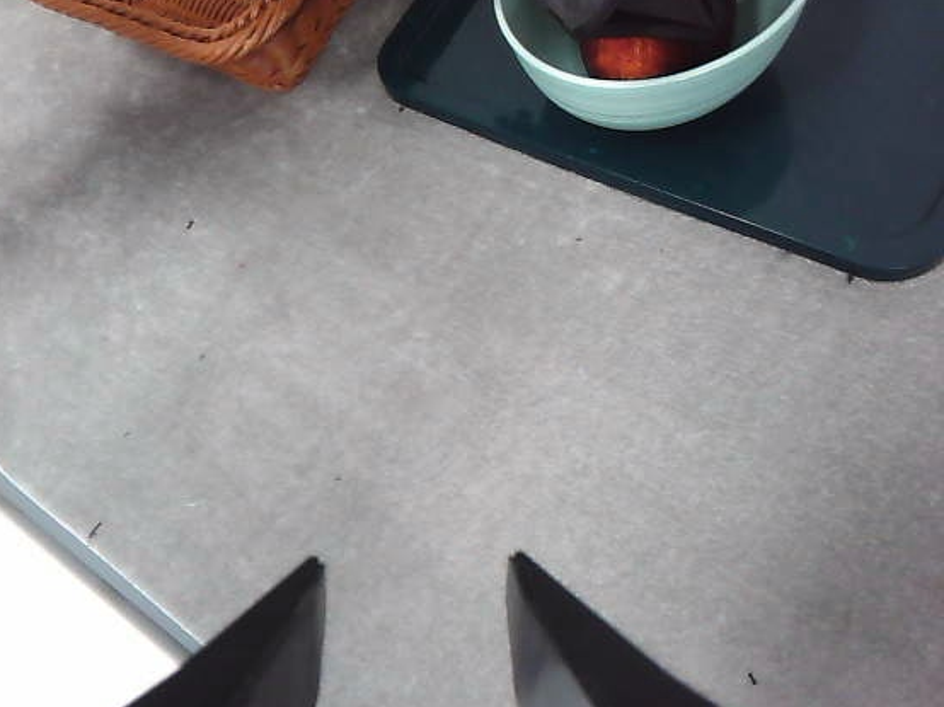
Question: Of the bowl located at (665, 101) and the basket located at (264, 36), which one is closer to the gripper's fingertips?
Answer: The bowl

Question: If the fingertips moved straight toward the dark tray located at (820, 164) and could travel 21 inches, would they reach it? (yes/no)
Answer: Yes

